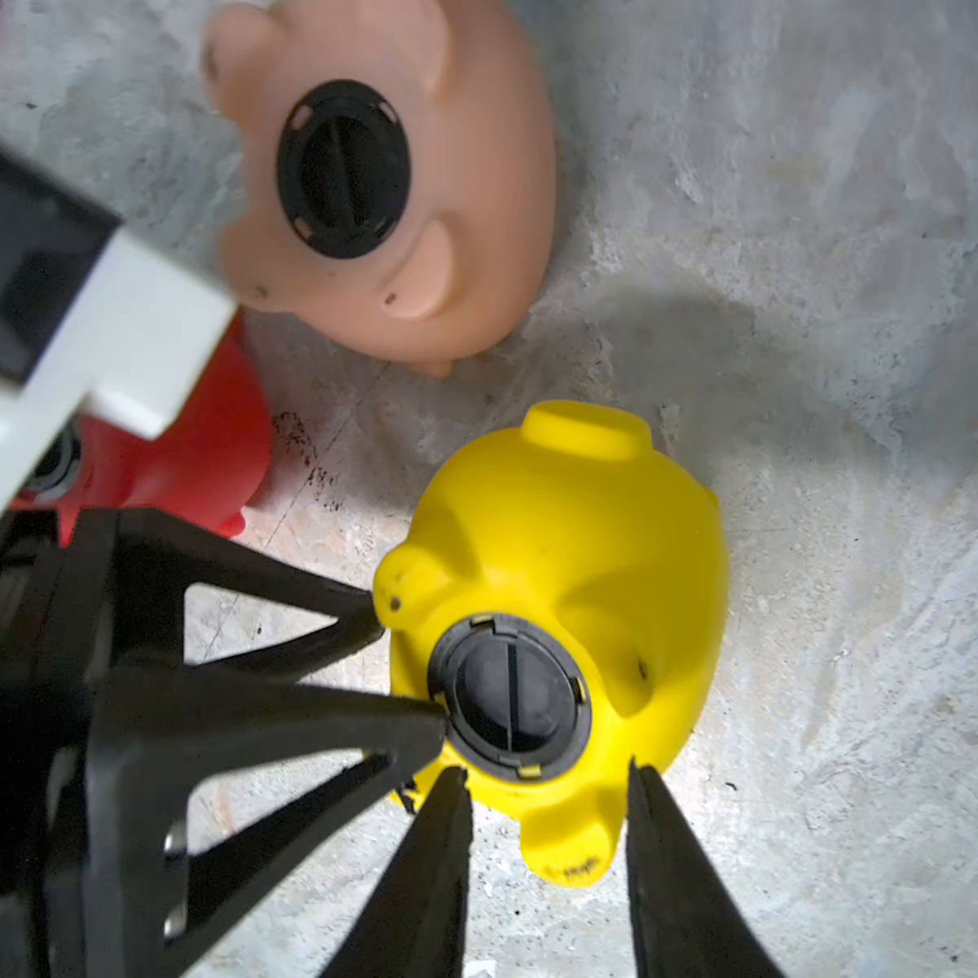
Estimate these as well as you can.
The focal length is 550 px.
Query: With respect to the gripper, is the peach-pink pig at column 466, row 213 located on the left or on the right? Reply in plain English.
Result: Left, judging by the image.
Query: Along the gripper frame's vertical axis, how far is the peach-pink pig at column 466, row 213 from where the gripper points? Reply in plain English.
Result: It's 3.2 inches up in the gripper's frame.
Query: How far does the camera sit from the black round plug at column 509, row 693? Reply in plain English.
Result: About 5.8 inches.
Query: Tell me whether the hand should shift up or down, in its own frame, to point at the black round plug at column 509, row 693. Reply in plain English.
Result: It's down.
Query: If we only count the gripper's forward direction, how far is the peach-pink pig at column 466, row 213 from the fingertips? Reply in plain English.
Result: 4.2 inches in the pointing direction.
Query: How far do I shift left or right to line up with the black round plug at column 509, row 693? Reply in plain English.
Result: I'd say 0.3 inches left.
